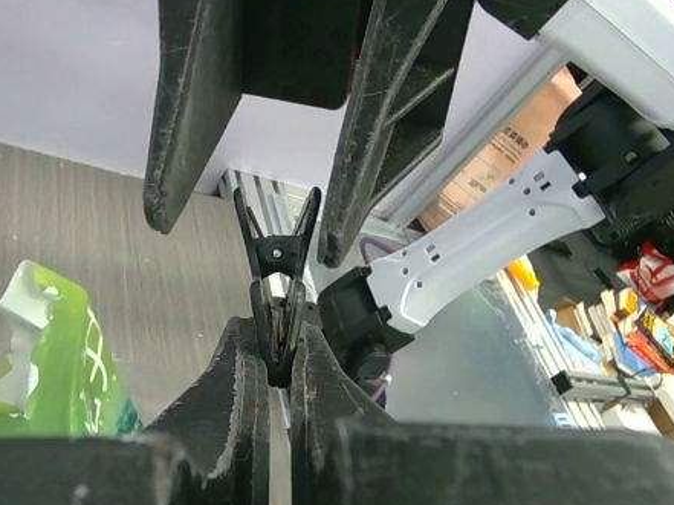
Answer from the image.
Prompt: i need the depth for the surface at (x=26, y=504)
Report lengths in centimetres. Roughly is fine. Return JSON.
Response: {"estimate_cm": 3}

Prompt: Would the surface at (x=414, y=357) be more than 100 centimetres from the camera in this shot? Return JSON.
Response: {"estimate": false}

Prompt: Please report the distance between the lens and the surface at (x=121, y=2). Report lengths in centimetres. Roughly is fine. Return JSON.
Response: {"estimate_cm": 58}

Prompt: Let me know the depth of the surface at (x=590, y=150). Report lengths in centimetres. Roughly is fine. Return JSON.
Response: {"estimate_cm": 47}

